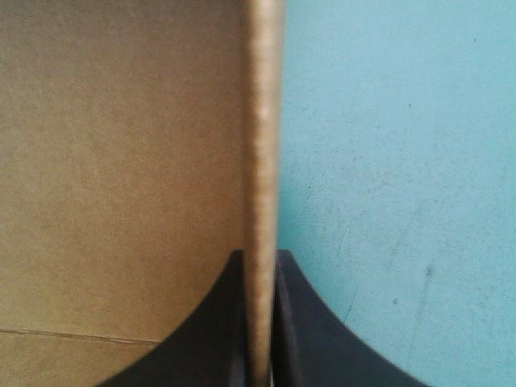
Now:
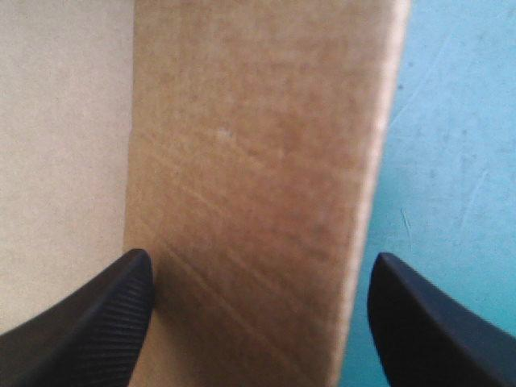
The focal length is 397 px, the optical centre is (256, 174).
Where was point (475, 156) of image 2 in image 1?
[343, 220]
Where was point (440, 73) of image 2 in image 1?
[326, 183]
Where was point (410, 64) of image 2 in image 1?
[313, 178]
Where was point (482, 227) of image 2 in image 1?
[349, 256]
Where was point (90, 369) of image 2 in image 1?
on the gripper
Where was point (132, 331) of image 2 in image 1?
on the gripper
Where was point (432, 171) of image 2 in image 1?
[324, 226]
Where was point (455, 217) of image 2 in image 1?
[336, 250]
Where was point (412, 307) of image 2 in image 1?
on the gripper
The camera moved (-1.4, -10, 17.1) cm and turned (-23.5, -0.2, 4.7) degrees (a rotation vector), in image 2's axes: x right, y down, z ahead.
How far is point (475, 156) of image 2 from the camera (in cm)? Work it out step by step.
Same point in image 1: (343, 220)
Lens distortion: small
Without the rotation = (343, 220) rotated by (23.5, 0.2, -4.7) degrees = (345, 46)
Disparity in x = 345 - 475 = -130 px
Pixels from centre = 345 - 256 = 89 px
Depth = (focal length * move right - pixels from centre * move ahead) / disparity = (397 * (-1.4) - 89 * 17.1) / (-130) = (-555.8 - 1521.9) / (-130) = -2077.7 / (-130) = 16.0 cm
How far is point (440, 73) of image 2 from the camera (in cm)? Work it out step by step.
Same point in image 1: (326, 183)
Lens distortion: small
Without the rotation = (326, 183) rotated by (23.5, 0.2, -4.7) degrees = (327, 5)
Disparity in x = 327 - 440 = -113 px
Pixels from centre = 327 - 256 = 71 px
Depth = (focal length * move right - pixels from centre * move ahead) / disparity = (397 * (-1.4) - 71 * 17.1) / (-113) = (-555.8 - 1214.1) / (-113) = -1769.9 / (-113) = 15.7 cm
